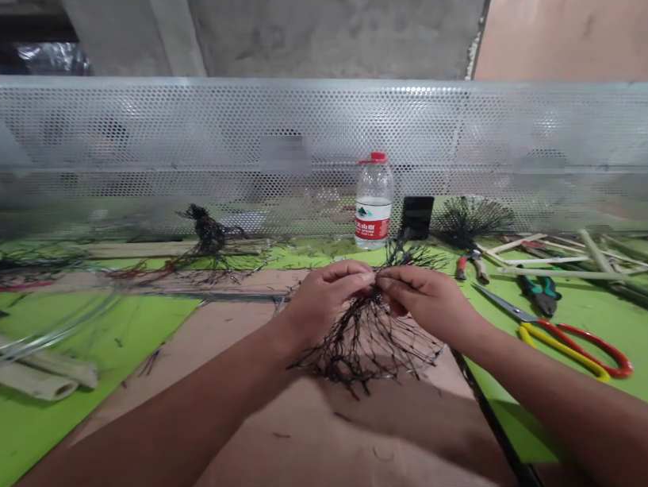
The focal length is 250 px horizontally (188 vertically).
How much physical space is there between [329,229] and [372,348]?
532 millimetres

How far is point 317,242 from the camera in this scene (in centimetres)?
74.2

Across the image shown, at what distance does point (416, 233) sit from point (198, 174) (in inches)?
43.16

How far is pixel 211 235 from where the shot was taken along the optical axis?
623 mm

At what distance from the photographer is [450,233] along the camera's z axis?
0.663 meters

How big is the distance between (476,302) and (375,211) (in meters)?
0.332

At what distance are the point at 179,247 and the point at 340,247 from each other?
17.11 inches

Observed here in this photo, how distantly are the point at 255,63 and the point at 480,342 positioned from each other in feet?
8.721

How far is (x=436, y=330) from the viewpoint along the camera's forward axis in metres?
0.243

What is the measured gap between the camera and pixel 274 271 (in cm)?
60.1

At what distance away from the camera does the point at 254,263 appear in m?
0.636

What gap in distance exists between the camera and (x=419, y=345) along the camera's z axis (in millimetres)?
357

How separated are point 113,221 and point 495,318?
122.7 centimetres

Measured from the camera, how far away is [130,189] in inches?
57.22

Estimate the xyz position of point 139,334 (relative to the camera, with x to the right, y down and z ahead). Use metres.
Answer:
(-0.282, 0.184, 0.441)

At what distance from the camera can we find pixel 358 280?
0.271m

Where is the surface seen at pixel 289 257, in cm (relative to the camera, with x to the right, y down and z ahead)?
(-8.3, 4.5, 66.1)

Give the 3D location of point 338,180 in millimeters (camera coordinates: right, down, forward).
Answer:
(68, -360, 1054)
